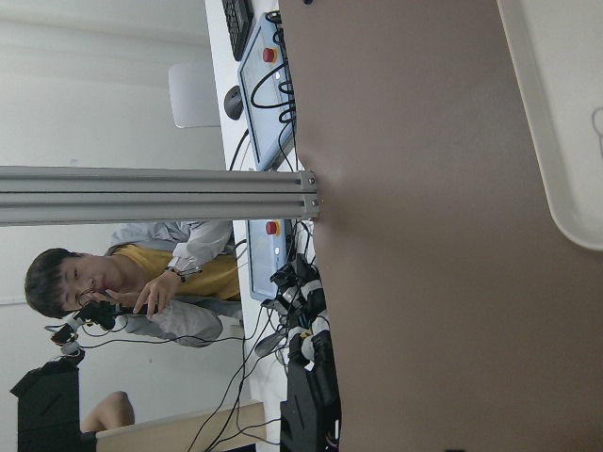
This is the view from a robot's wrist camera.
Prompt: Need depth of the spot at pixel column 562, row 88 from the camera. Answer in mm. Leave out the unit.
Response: 308

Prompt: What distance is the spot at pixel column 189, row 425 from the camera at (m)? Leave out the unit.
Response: 1.060

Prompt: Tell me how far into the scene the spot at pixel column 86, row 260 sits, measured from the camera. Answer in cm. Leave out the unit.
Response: 134.7

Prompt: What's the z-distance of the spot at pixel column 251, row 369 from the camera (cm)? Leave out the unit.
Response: 122.0

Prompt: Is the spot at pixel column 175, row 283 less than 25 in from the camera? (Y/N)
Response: N

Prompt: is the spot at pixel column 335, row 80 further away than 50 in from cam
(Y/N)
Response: N

